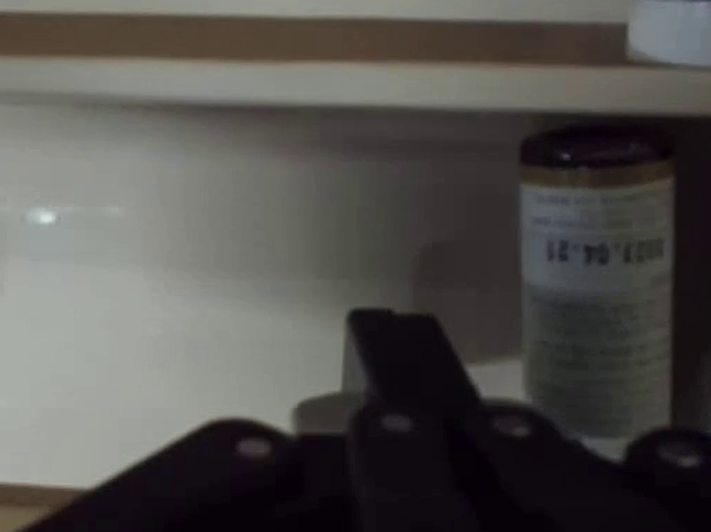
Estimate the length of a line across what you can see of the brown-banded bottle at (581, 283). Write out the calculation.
Physical span ≈ 2.4 cm
Endpoints: (522, 284), (672, 282)
Span in pixels = √((672 - 522)² + (284 - 282)²) = 150 px
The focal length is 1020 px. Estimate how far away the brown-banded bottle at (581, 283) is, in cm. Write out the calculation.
Distance from the camera = focal length × physical span / span in pixels = 1020 × 2.4 / 150 = 16.3 cm
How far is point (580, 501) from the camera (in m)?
0.104
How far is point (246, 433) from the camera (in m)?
0.121
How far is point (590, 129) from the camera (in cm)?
17.5
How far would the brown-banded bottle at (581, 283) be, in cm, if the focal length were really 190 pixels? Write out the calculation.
Distance from the camera = focal length × physical span / span in pixels = 190 × 2.4 / 150 = 3.0 cm
